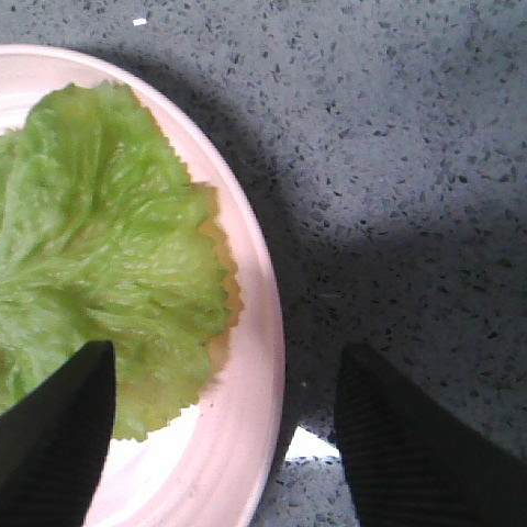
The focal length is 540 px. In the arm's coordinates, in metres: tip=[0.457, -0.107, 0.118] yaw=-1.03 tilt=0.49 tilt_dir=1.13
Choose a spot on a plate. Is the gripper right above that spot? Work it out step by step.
Plate: pixel (199, 472)
Where the gripper would land: (267, 353)
Error right in the image ≈ -0.025 m
Error up in the image ≈ -0.041 m
Image right, in the arm's axes = (cos(yaw), sin(yaw)) = (cos(-1.03), sin(-1.03)) = (0.515, -0.857)
Image up, in the arm's axes = (-sin(yaw), cos(yaw)) = (0.857, 0.515)
Move = error right × image right + error up × image up = -0.025 × (0.515, -0.857) + (-0.041) × (0.857, 0.515) = (-0.048, 0.000) m
New position = tip + move = (0.457, -0.107) + (-0.048, 0.000) = (0.409, -0.107) m
Length of the move = √((-0.048)² + 0.000²) = 0.048 m
Lined up (within 0.02 m)? 0.048 ≥ 0.02, so no
